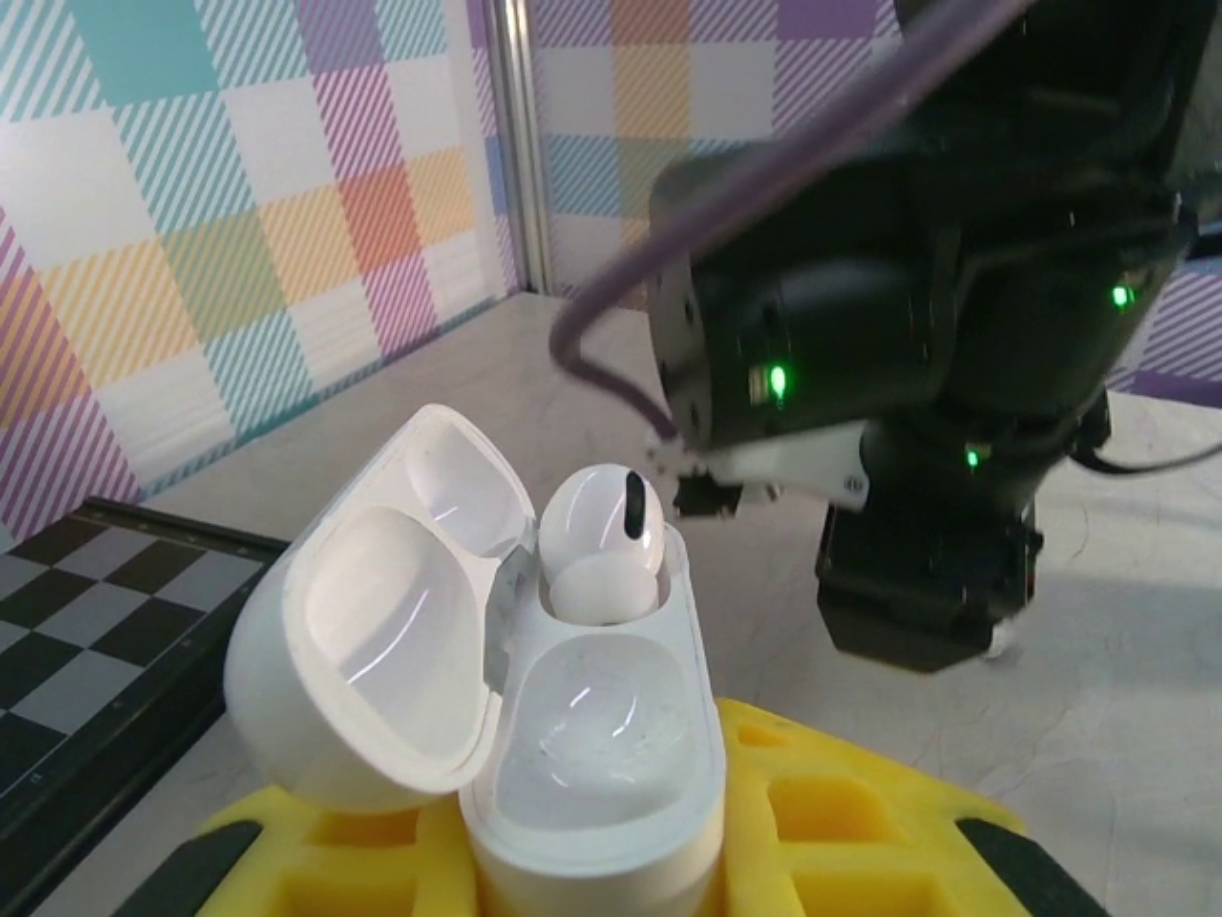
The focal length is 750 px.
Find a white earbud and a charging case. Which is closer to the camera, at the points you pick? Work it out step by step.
White earbud: pixel (604, 526), depth ≈ 8.4 cm
Charging case: pixel (405, 673), depth ≈ 6.0 cm
Depths: 6.0 < 8.4
Closer to the camera: charging case
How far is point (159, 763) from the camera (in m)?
0.347
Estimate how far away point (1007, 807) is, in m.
0.311
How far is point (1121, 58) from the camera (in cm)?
14.1
